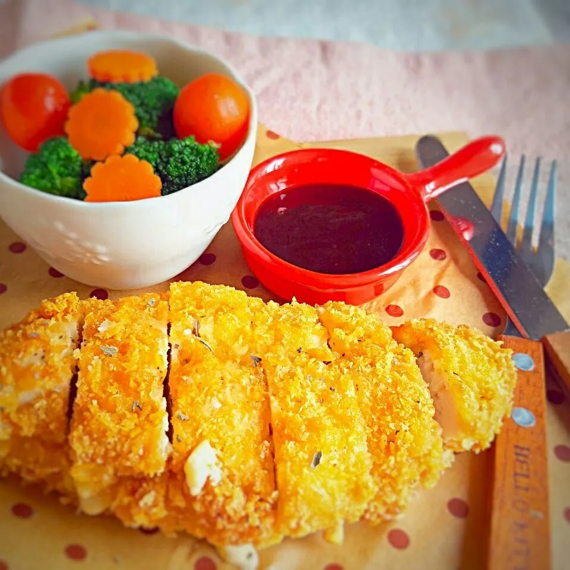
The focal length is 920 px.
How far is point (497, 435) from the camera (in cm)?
34.2
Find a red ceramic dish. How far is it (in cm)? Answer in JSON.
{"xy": [360, 177], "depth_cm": 41.7}
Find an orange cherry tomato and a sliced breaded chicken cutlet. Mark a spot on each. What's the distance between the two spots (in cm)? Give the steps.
Orange cherry tomato: pixel (213, 112), depth ≈ 37.8 cm
Sliced breaded chicken cutlet: pixel (219, 417), depth ≈ 31.9 cm
Gap across the image ≈ 11.7 cm
Depth gap = 37.8 - 31.9 = 5.9 cm
Straight-line distance = sqrt(gap across the image^2 + depth gap^2) = sqrt(11.7^2 + 5.9^2) = 13.1 cm
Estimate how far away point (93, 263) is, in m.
0.360
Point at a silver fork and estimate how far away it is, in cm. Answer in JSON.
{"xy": [530, 223], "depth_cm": 43.3}
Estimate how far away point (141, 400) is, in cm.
32.0
